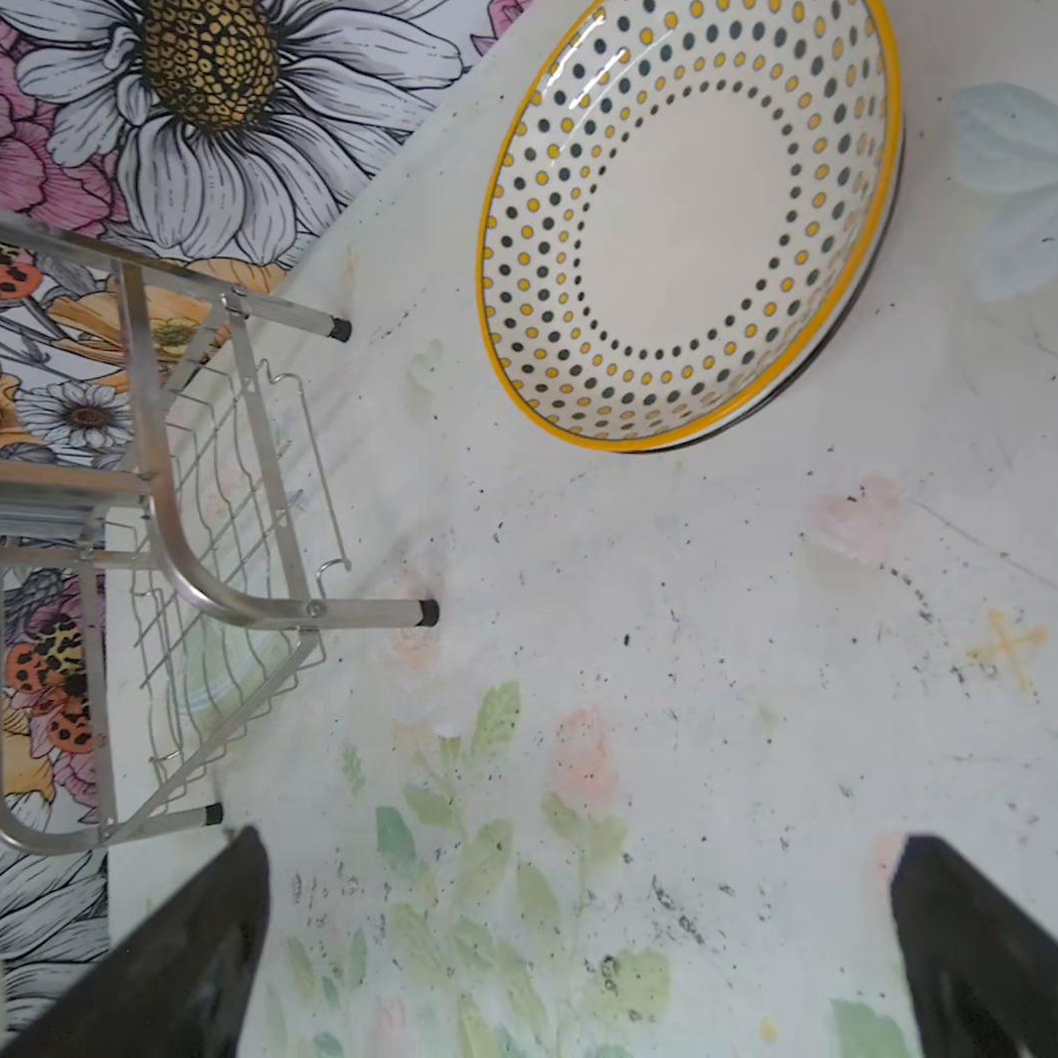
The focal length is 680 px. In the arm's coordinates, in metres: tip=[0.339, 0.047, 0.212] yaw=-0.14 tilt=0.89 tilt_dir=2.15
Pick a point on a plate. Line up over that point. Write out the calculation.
Plate: pixel (692, 184)
Where the gripper would land: (920, 705)
Error right in the picture ~ -0.071 m
Error up in the picture ~ 0.210 m
Picture right, in the arm's axes = (cos(yaw), sin(yaw)) = (cos(-0.14), sin(-0.14)) = (0.990, -0.140)
Picture up, in the arm's axes = (-sin(yaw), cos(yaw)) = (0.140, 0.990)
Move = error right * picture right + error up * picture up = -0.071 * (0.990, -0.140) + 0.210 * (0.140, 0.990) = (-0.041, 0.218) m
Goal = tip + move = (0.339, 0.047) + (-0.041, 0.218) = (0.298, 0.265) m
Length of the move = sqrt((-0.041)**2 + 0.218**2) = 0.222 m
Lined up before the move (within 0.02 m)? 0.222 >= 0.02, so no
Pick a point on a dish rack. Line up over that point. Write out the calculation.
Dish rack: pixel (175, 532)
Where the gripper would land: (920, 705)
Error right in the picture ~ -0.297 m
Error up in the picture ~ 0.069 m
Picture right, in the arm's axes = (cos(yaw), sin(yaw)) = (cos(-0.14), sin(-0.14)) = (0.990, -0.140)
Picture up, in the arm's axes = (-sin(yaw), cos(yaw)) = (0.140, 0.990)
Move = error right * picture right + error up * picture up = -0.297 * (0.990, -0.140) + 0.069 * (0.140, 0.990) = (-0.284, 0.110) m
Goal = tip + move = (0.339, 0.047) + (-0.284, 0.110) = (0.055, 0.157) m
Length of the move = sqrt((-0.284)**2 + 0.110**2) = 0.305 m
Lined up before the move (within 0.02 m)? 0.305 >= 0.02, so no
